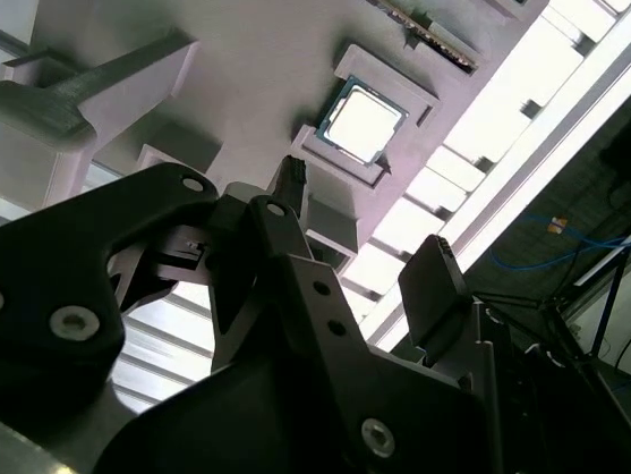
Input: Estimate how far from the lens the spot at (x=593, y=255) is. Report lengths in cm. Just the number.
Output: 127.9
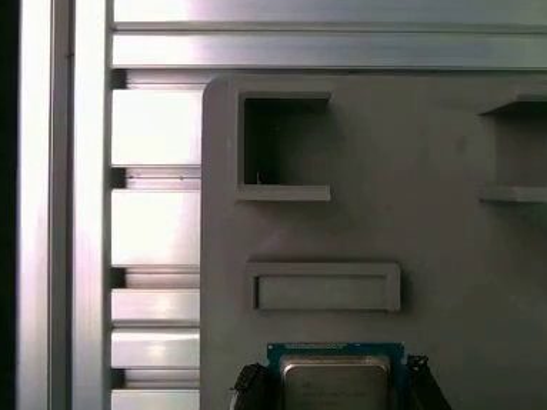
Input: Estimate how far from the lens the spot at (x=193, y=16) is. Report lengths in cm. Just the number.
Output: 22.5
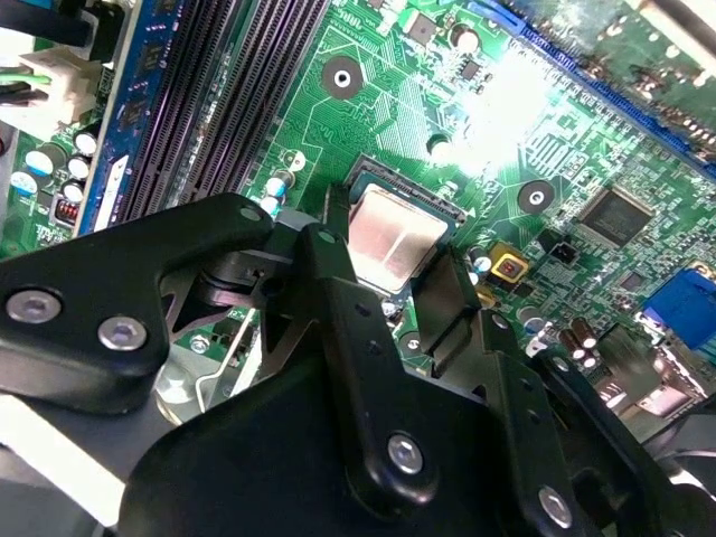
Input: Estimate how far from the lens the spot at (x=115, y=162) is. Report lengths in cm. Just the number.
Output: 11.9
